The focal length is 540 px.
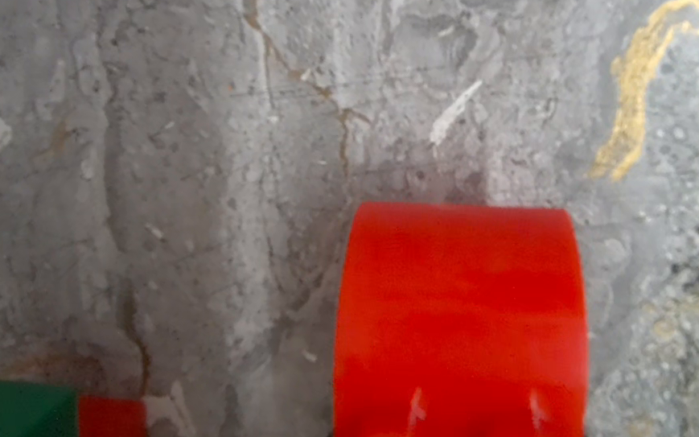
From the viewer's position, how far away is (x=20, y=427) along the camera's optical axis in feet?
0.320

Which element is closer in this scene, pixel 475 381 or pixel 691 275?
pixel 475 381

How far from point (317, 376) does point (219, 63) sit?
6.0 cm

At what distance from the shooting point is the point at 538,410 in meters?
0.069

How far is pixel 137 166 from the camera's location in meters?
0.111

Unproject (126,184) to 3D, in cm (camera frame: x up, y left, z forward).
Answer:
(0.7, 4.1, 11.3)

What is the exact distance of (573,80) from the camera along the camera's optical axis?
0.293 feet

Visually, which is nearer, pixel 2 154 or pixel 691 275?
pixel 691 275

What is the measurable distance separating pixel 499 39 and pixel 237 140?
0.052 m

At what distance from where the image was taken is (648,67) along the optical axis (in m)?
0.086

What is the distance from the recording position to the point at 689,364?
0.329 feet

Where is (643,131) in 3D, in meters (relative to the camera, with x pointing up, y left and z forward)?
(0.014, -0.053, 0.089)

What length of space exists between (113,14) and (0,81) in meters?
0.025

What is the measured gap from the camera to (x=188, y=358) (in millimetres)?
122

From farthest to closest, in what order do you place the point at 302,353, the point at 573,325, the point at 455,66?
the point at 302,353
the point at 455,66
the point at 573,325

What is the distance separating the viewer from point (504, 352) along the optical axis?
69mm

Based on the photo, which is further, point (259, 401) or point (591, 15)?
point (259, 401)

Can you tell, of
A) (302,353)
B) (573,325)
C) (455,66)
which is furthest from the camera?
(302,353)

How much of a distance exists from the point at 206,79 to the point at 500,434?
0.075 m

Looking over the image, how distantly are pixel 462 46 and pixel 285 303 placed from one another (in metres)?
0.058

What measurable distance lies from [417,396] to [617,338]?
0.173ft

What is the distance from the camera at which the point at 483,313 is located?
70 millimetres

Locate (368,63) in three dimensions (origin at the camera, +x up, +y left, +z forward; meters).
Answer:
(0.026, -0.004, 0.096)
